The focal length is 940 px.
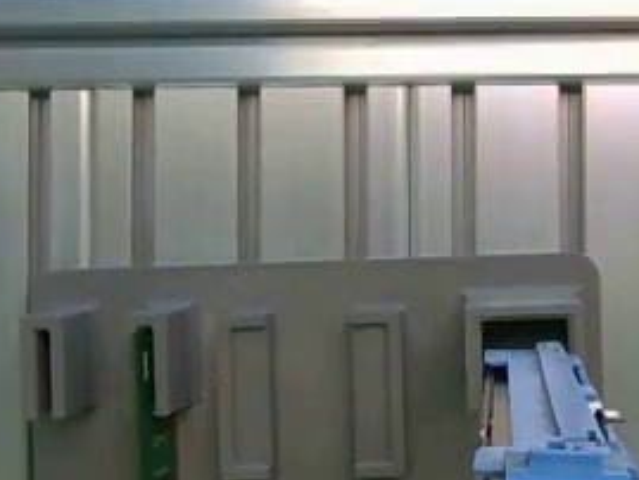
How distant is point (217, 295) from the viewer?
0.351 m

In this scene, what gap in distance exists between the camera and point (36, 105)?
0.369 meters

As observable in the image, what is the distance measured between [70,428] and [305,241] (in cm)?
10.9

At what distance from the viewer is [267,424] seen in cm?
34.4

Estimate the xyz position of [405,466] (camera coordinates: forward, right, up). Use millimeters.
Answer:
(336, 31, -80)

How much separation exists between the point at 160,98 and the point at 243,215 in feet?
0.173

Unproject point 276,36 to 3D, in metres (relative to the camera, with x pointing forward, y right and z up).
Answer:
(0.351, -0.015, 0.075)

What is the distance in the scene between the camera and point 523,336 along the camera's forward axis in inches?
12.42

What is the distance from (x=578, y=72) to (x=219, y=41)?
0.132m

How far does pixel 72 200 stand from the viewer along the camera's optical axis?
1.206 ft

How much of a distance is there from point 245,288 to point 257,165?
0.149 feet

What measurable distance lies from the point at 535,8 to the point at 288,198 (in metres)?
0.114

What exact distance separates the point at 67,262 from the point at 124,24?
90 millimetres

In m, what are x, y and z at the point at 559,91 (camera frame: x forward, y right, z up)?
(0.334, 0.087, 0.054)

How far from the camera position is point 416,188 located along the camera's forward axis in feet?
1.126

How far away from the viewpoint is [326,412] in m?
0.344

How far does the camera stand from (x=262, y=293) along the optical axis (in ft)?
1.143

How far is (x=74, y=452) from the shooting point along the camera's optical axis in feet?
1.198
